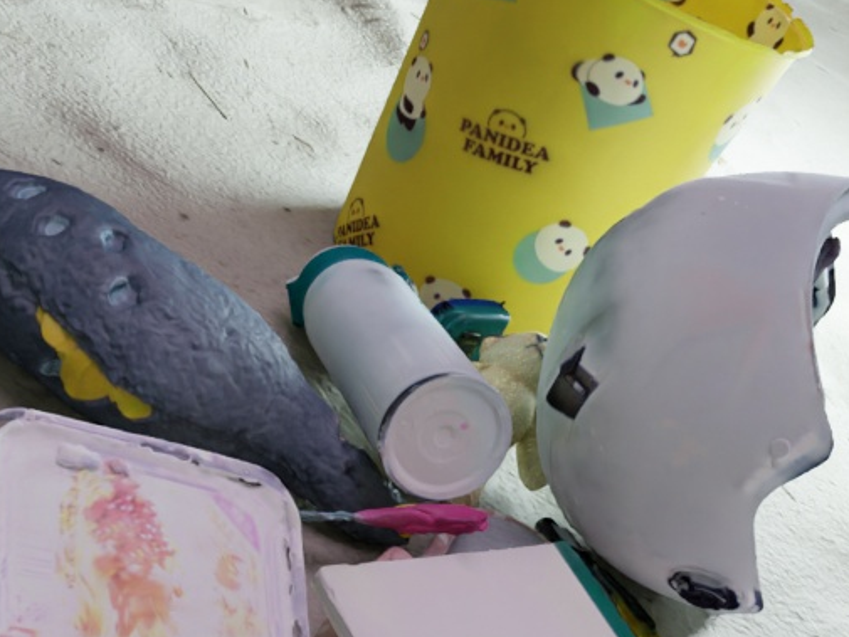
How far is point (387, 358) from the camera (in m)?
0.793
